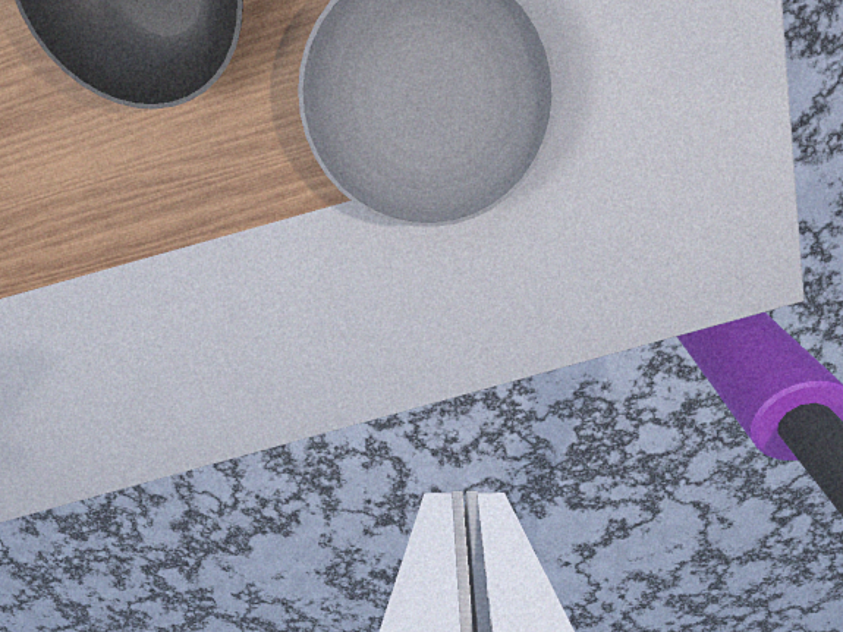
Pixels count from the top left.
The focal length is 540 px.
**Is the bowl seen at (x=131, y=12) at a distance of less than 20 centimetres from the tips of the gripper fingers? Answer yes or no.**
no

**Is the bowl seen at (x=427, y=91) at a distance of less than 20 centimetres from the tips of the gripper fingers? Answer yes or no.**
no

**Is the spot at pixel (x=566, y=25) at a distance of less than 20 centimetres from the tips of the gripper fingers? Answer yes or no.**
no

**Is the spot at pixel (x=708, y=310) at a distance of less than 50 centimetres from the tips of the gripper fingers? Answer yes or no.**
yes

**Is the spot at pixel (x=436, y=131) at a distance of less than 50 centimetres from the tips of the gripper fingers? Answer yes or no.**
yes

